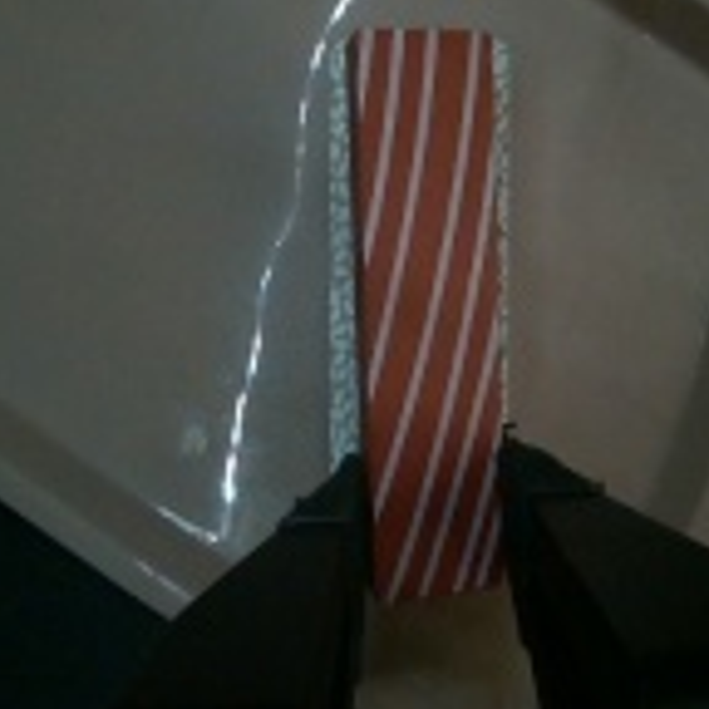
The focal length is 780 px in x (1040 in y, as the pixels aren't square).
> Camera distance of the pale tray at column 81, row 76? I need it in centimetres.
Approximately 18.5 cm.
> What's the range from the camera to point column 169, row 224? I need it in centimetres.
Approximately 18.4 cm.
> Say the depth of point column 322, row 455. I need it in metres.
Approximately 0.180 m.
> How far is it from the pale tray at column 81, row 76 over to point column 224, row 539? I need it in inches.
Approximately 3.5 in.
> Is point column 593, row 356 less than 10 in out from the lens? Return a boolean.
True
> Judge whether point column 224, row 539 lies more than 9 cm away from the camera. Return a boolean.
True
